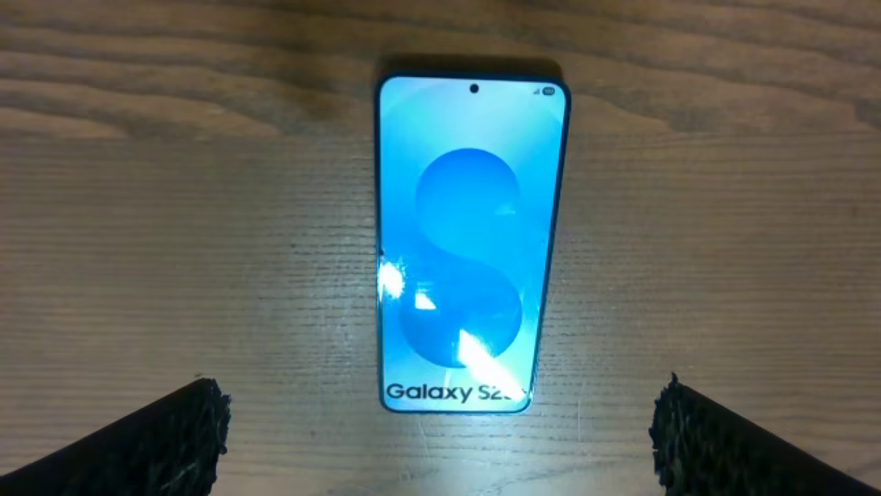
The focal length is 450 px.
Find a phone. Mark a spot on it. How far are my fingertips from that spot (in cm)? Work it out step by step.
Where the fingertips would meet: pixel (439, 406), depth ~ 9.5 cm
Phone: pixel (472, 130), depth ~ 17.3 cm
Forward = object depth - fingertip depth = 17.3 - 9.5 = 7.8 cm
Right of the fingertips ~ 1.2 cm
Down from the fingertips ~ -7.9 cm
Distance = sqrt(forward**2 + right**2 + down**2) = sqrt(7.8**2 + 1.2**2 + (-7.9)**2) = 11.2 cm
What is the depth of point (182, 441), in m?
0.081
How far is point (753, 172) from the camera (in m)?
0.194
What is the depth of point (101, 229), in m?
0.188
